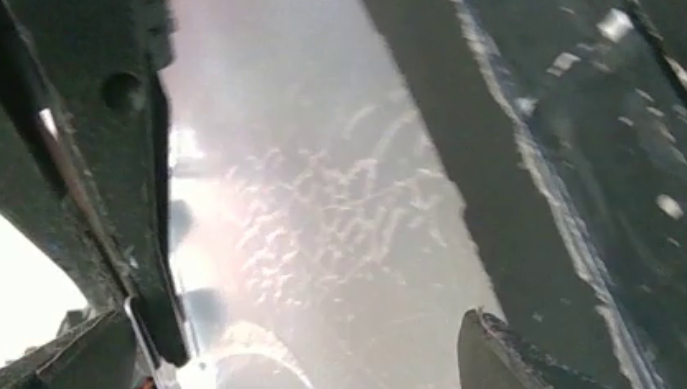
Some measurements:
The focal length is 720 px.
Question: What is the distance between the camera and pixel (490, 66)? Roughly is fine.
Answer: about 34 cm

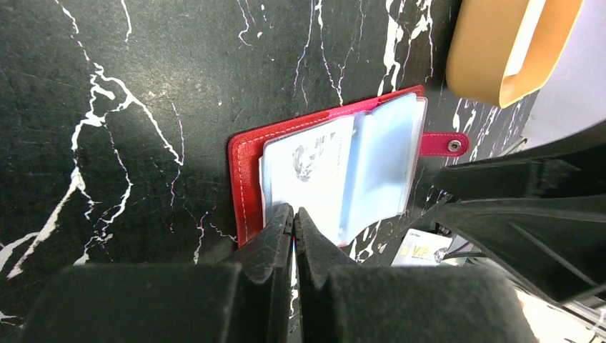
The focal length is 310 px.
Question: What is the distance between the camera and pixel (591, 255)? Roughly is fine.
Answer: about 16 cm

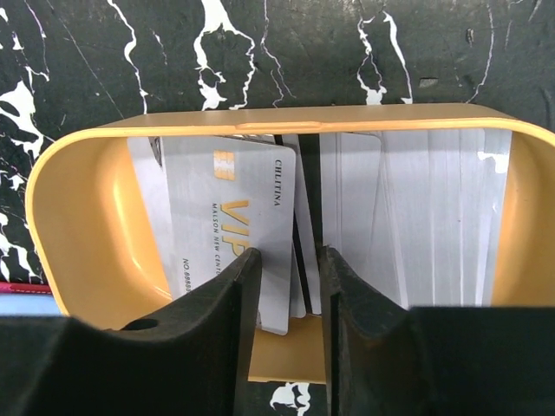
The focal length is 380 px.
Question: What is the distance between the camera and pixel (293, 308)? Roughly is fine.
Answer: about 16 cm

